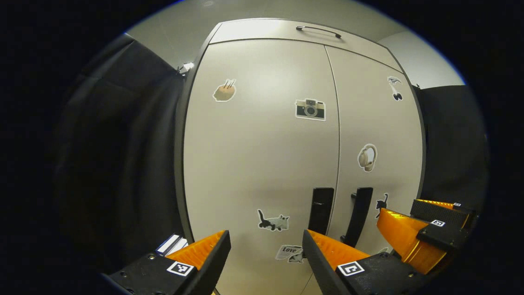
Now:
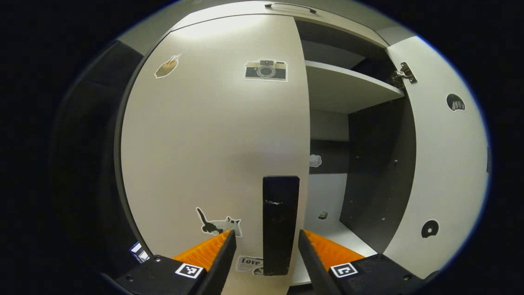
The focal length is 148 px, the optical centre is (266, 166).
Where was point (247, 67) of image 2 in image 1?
[297, 105]
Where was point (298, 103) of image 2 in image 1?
[332, 137]
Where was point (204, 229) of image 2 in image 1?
[260, 225]
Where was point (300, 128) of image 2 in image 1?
[333, 155]
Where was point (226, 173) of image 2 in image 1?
[284, 184]
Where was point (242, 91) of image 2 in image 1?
[295, 126]
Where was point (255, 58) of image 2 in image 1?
[302, 97]
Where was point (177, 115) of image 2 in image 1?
[243, 139]
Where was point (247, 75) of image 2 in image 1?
[297, 113]
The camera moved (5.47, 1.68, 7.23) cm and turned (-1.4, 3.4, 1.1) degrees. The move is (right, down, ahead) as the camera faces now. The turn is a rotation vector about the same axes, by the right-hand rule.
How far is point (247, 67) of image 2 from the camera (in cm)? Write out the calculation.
Match in image 1: (297, 105)
Lens distortion: too large to triangulate
Depth by eye ≈ 13.5 cm
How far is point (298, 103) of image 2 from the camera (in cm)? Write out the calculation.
Match in image 1: (332, 137)
Lens distortion: too large to triangulate
Depth by eye ≈ 14.2 cm
